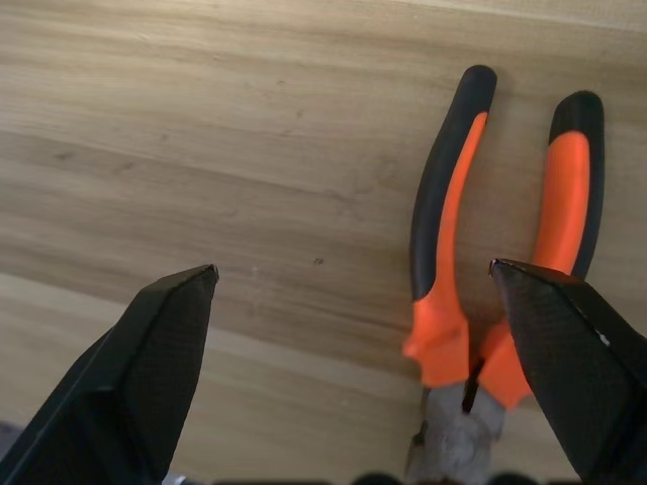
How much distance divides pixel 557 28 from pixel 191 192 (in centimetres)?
15.1

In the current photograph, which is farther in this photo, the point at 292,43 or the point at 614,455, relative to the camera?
the point at 292,43

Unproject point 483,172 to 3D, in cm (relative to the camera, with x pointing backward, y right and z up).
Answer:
(-14.3, 5.9, 2.5)

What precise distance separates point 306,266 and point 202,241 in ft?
0.14

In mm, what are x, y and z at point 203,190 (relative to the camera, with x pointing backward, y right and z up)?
(-157, -45, 20)

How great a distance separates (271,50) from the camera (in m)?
0.16

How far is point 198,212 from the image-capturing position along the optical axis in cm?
15.6

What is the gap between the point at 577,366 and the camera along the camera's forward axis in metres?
0.07

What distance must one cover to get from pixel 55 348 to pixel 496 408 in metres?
0.17

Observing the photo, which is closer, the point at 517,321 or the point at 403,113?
the point at 517,321

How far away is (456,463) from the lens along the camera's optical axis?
12.4cm

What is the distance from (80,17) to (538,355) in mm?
211

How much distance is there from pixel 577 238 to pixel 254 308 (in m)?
0.11

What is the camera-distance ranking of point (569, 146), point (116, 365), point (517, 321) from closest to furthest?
point (116, 365) → point (517, 321) → point (569, 146)

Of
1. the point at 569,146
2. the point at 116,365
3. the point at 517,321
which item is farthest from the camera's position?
the point at 569,146

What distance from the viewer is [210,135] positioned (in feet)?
0.52

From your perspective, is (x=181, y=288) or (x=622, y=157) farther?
(x=622, y=157)

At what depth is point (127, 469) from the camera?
66mm

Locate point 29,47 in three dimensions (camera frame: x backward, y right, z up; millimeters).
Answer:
(-172, -126, 85)

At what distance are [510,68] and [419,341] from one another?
0.11 metres

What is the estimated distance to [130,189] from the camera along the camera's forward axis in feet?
0.53

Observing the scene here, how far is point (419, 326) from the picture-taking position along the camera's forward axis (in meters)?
0.13

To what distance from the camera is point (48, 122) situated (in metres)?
0.17
